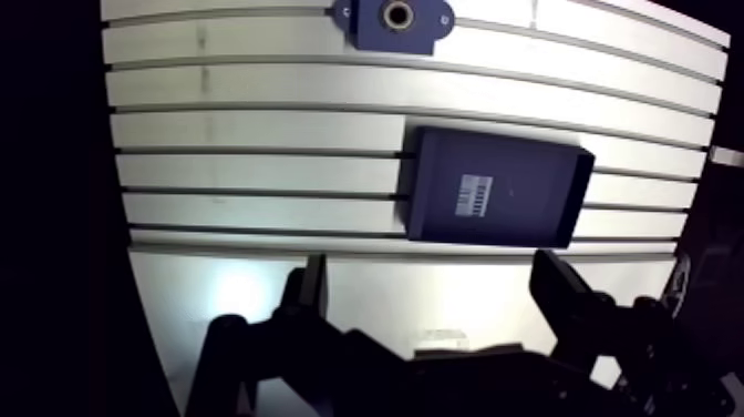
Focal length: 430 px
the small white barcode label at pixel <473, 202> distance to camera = 0.478 m
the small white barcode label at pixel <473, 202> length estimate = 0.050 m
